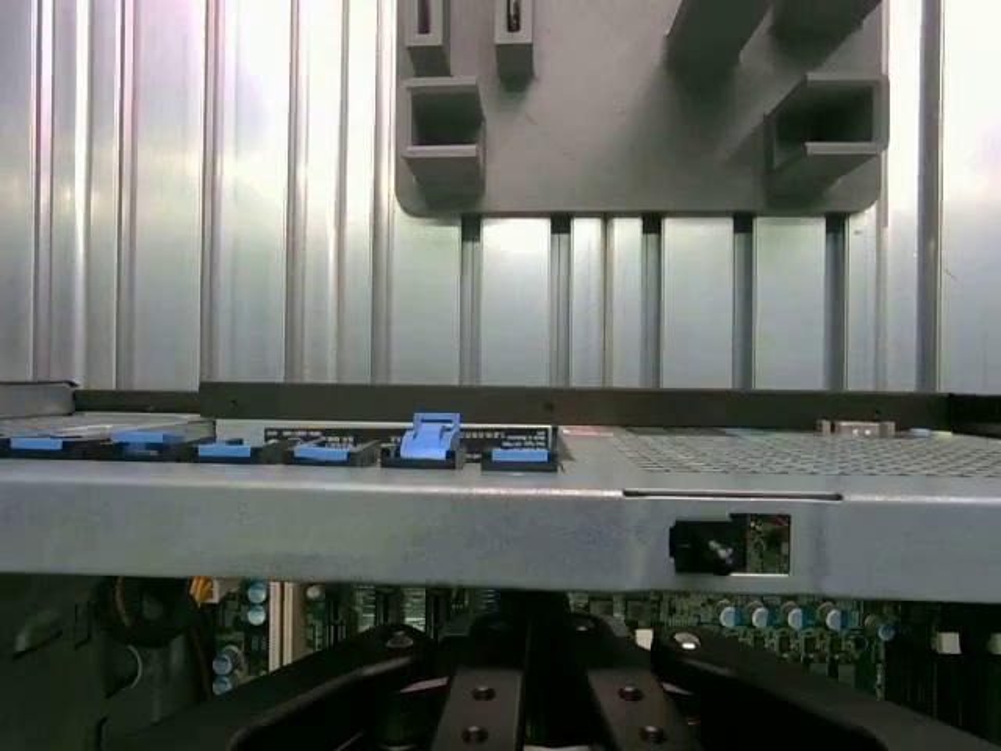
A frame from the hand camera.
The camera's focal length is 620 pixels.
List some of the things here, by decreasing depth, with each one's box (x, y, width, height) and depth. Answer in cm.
- gray plastic bracket panel: [396, 0, 491, 216]; 26.6 cm
- green circuit board: [206, 582, 65, 111]; 25.6 cm
- green circuit board: [303, 584, 149, 68]; 25.4 cm
- gray plastic bracket panel: [400, 0, 50, 77]; 25.0 cm
- green circuit board: [571, 593, 325, 105]; 24.5 cm
- black cable bundle: [91, 577, 122, 121]; 19.9 cm
- blue plastic latch: [399, 413, 62, 49]; 13.7 cm
- blue plastic latch: [111, 430, 74, 16]; 13.4 cm
- blue plastic latch: [9, 437, 55, 15]; 13.0 cm
- blue plastic latch: [197, 440, 55, 18]; 12.9 cm
- blue plastic latch: [294, 443, 56, 19]; 12.8 cm
- blue plastic latch: [491, 447, 58, 16]; 12.6 cm
- gray plastic bracket panel: [0, 460, 1001, 142]; 10.0 cm

